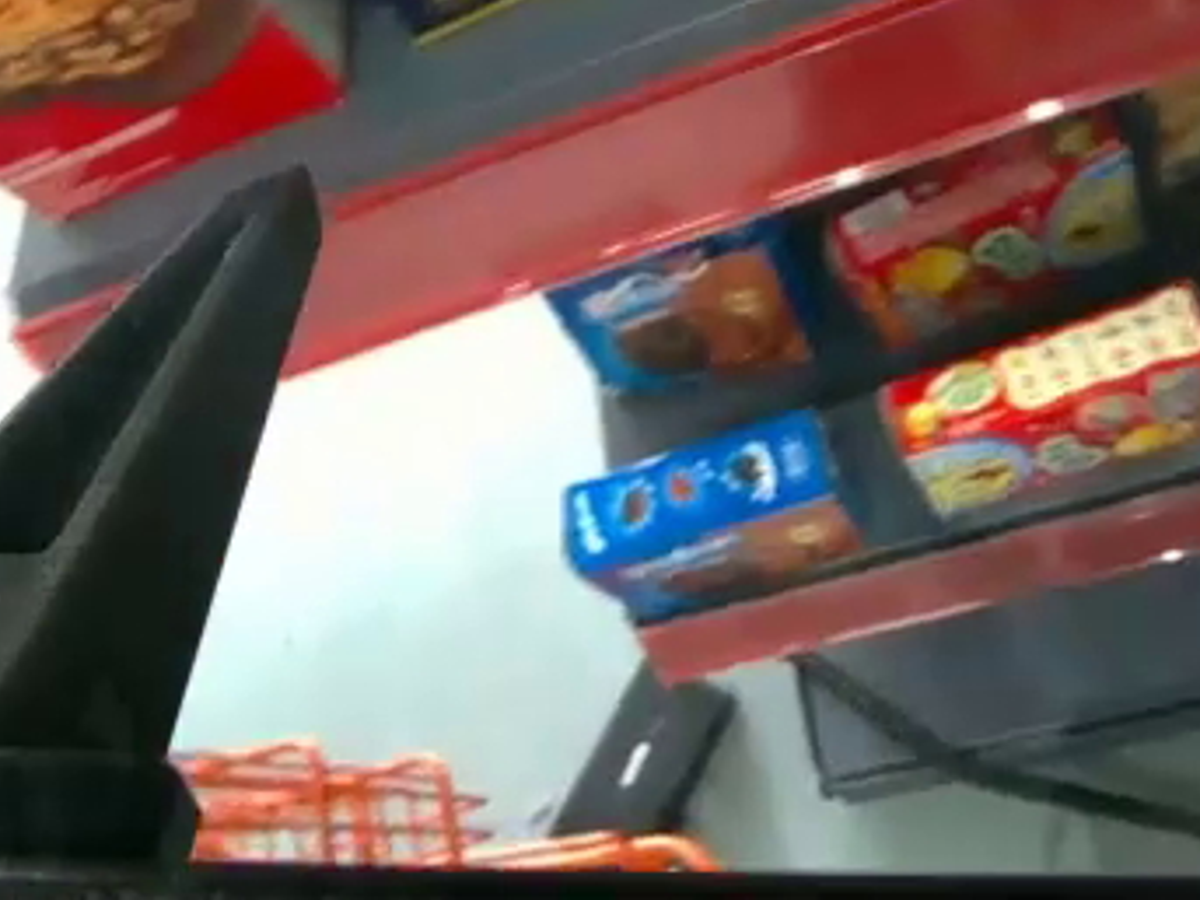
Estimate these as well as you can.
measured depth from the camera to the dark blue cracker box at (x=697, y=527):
54.6 cm
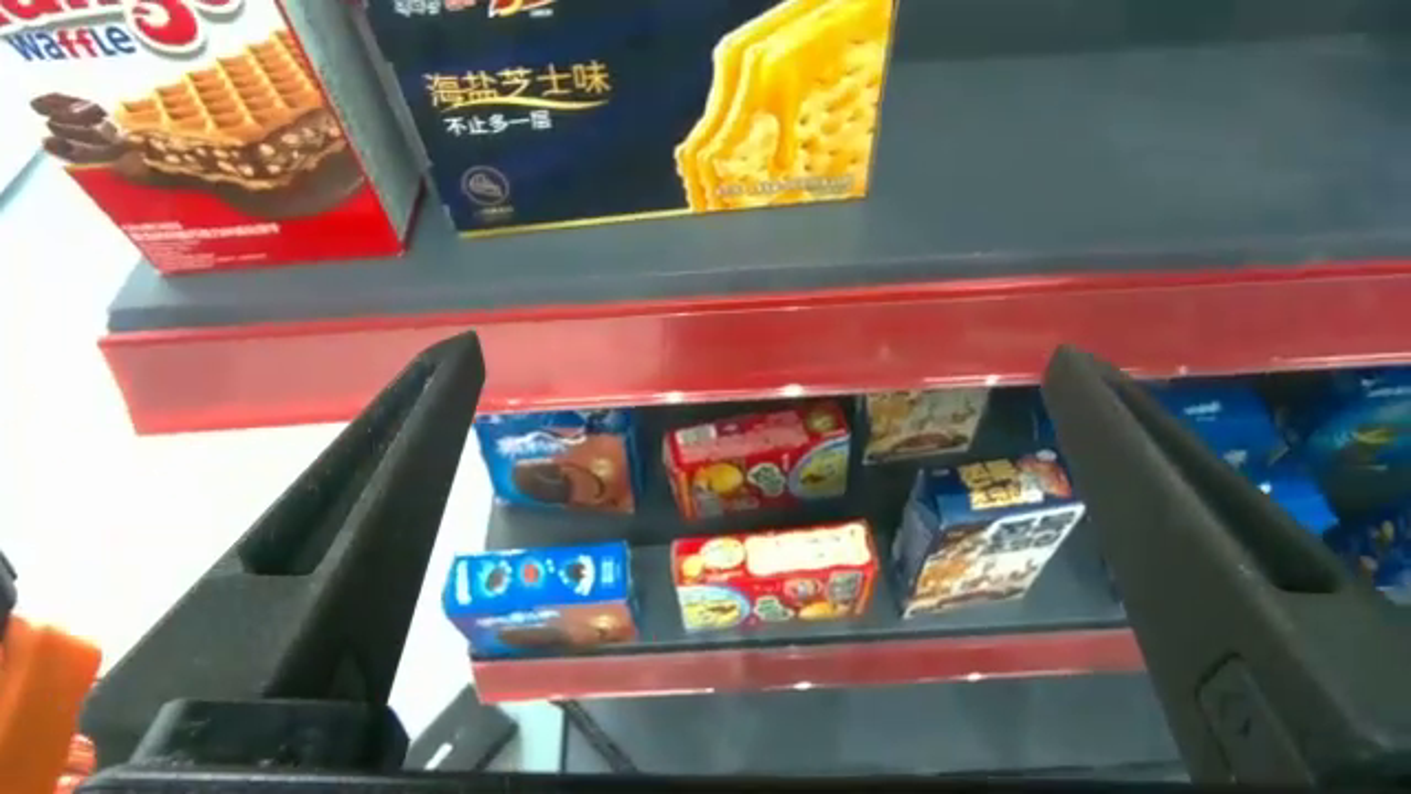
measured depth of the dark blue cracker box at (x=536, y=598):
51.9 cm
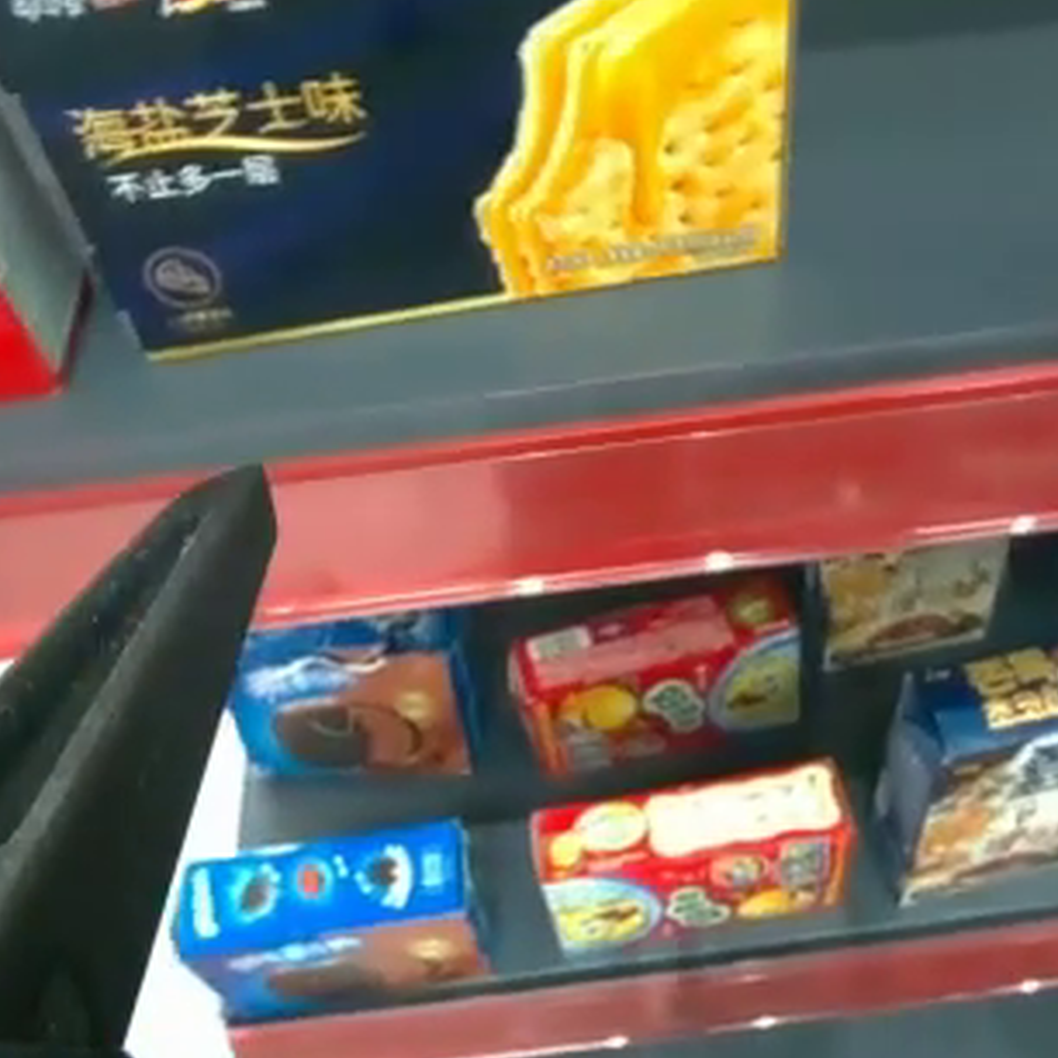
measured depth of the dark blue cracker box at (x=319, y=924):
51.4 cm
